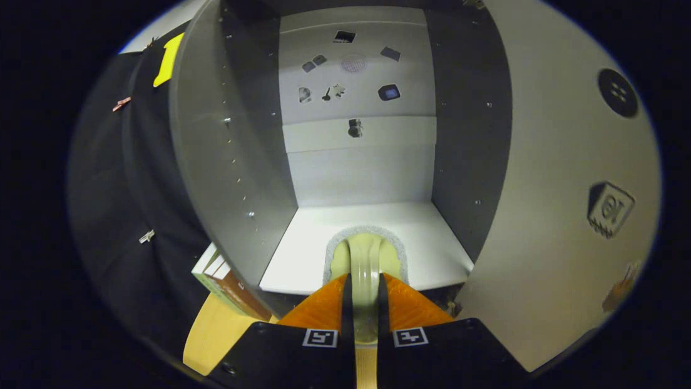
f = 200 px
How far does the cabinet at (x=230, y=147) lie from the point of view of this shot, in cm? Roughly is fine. 24 cm
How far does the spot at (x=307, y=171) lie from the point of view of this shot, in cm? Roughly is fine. 47 cm
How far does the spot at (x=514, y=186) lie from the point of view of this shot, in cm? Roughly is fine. 15 cm
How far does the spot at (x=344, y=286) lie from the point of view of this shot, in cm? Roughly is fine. 13 cm
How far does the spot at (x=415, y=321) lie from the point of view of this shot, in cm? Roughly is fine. 8 cm
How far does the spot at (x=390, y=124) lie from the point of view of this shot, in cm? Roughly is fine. 41 cm
